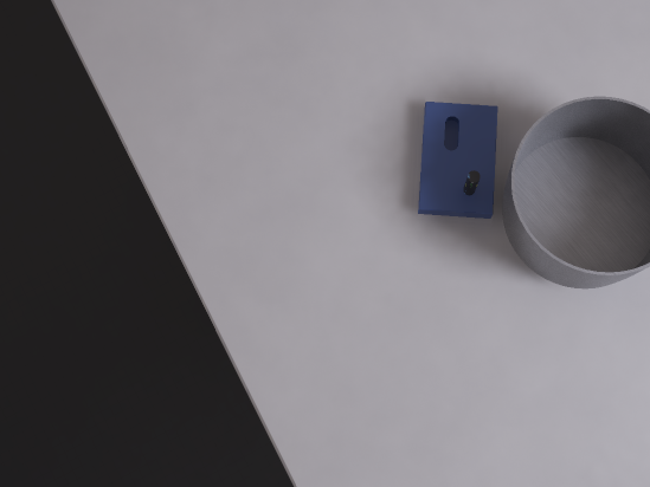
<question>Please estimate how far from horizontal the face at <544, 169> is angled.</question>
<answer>0 deg</answer>
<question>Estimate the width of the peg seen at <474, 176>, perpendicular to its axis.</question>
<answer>0.9 cm</answer>
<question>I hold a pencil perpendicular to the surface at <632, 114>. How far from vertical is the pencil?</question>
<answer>89 deg</answer>
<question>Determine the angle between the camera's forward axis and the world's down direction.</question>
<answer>12 deg</answer>
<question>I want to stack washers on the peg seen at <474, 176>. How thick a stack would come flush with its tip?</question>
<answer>3.8 cm</answer>
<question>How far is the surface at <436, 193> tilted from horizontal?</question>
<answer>0 deg</answer>
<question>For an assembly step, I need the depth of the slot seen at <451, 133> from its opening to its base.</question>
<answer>0.9 cm</answer>
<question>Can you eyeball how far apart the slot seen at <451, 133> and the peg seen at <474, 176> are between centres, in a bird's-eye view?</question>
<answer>4.5 cm</answer>
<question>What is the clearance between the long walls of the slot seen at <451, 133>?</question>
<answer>1.1 cm</answer>
